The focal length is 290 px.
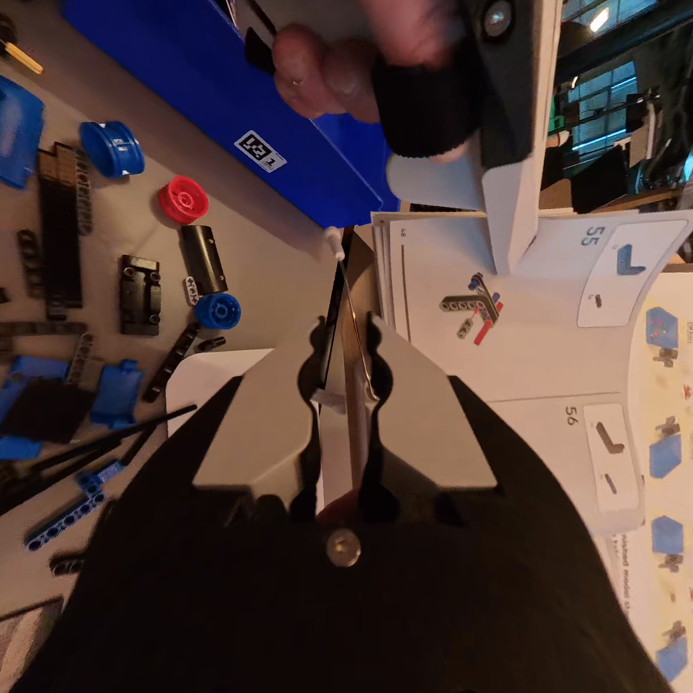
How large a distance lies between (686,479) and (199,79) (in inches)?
16.88

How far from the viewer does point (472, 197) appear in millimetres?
120

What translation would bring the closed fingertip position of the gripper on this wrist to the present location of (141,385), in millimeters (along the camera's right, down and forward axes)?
(-154, 44, 64)

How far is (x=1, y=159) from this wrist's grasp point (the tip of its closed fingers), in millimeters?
210

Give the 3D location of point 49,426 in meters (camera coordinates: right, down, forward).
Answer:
(-0.173, 0.046, 0.169)

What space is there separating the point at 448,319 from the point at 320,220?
0.274 m

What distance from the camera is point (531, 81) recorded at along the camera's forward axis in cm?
7.4

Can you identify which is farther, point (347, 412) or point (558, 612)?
point (347, 412)

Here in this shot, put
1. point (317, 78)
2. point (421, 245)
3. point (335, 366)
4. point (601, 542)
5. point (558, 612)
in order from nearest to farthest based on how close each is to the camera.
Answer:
point (558, 612), point (317, 78), point (421, 245), point (601, 542), point (335, 366)

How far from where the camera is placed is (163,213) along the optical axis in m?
0.232

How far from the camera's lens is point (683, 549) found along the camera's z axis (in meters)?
0.187

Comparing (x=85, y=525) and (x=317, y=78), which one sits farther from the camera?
(x=85, y=525)

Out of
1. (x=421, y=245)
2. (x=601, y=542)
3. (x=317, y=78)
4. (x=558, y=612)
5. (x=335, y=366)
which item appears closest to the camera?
(x=558, y=612)

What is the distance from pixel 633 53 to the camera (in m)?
4.240

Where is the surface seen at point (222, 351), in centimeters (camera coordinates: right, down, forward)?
(-11.3, 0.5, 26.4)

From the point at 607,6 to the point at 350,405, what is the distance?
7.520 meters

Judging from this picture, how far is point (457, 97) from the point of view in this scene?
0.087 meters

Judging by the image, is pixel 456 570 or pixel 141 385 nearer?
pixel 456 570

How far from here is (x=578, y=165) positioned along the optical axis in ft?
13.913

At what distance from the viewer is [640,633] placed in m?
0.181

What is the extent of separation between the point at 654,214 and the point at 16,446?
13.33 inches

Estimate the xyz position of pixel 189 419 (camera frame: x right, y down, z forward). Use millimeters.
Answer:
(-42, 19, 78)

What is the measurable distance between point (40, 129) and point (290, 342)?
0.218 m

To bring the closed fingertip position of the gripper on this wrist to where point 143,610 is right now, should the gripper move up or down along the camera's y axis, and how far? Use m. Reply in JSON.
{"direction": "down", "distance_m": 0.053}

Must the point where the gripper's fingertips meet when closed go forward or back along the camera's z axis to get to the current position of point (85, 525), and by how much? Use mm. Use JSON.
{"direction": "forward", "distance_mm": 36}

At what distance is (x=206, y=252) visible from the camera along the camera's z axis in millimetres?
248

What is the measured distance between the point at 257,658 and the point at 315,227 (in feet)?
1.274
